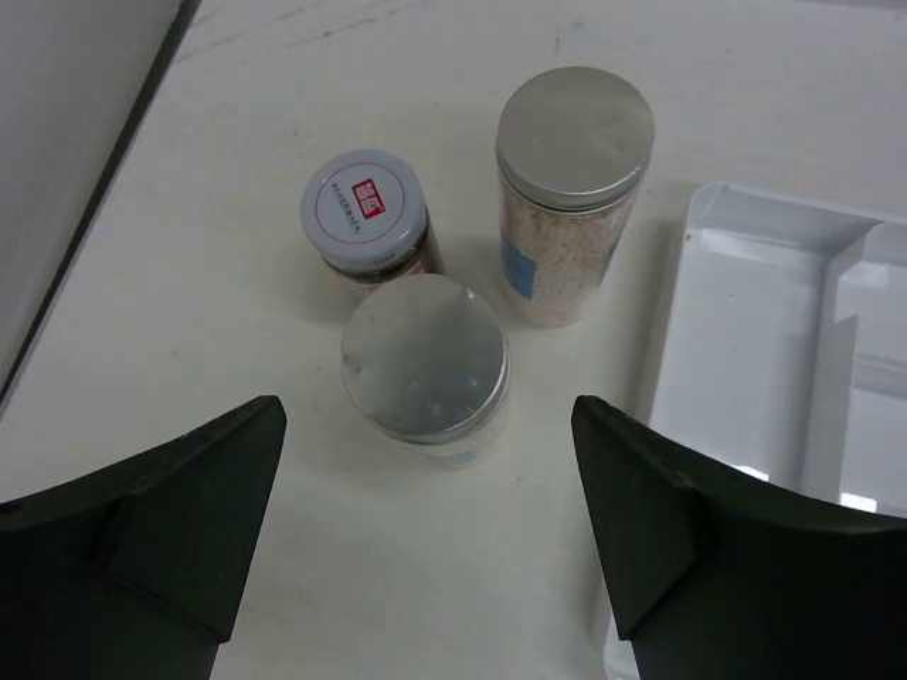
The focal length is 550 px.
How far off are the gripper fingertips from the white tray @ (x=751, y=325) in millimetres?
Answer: 256
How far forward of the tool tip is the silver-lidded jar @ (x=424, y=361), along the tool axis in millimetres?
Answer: 31
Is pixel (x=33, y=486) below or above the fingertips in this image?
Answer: Below
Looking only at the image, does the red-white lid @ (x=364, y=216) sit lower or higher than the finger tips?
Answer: Higher
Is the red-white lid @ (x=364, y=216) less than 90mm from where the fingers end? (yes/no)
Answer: No
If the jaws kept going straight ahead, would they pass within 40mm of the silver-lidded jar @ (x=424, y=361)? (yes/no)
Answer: Yes
